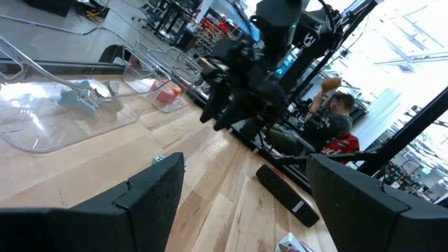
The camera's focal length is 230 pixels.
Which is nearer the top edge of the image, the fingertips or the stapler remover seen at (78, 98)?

The stapler remover seen at (78, 98).

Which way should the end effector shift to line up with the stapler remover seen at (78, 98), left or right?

Left.

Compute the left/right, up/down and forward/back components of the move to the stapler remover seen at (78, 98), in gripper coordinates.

251 millimetres to the left / 24 millimetres down / 262 millimetres forward.

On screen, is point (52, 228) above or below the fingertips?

Below.

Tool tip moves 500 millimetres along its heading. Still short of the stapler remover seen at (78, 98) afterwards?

No.

